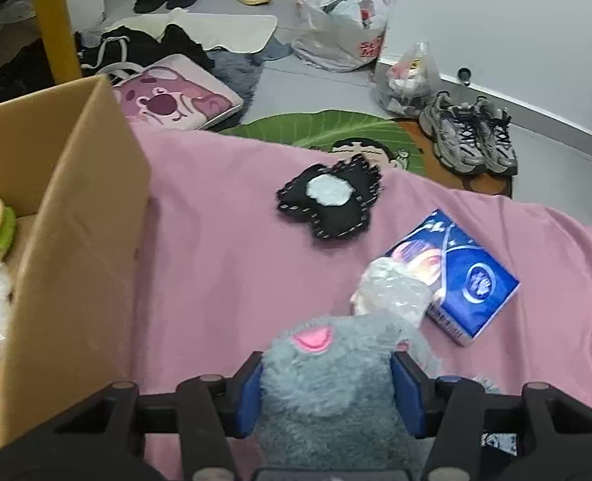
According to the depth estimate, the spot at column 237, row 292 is 230 mm from the camera.
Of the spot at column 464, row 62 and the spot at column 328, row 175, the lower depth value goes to the spot at column 328, row 175.
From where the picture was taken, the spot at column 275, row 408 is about 126 mm away.
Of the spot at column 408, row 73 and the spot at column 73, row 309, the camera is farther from the spot at column 408, row 73.
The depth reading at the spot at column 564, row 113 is 1067 mm.
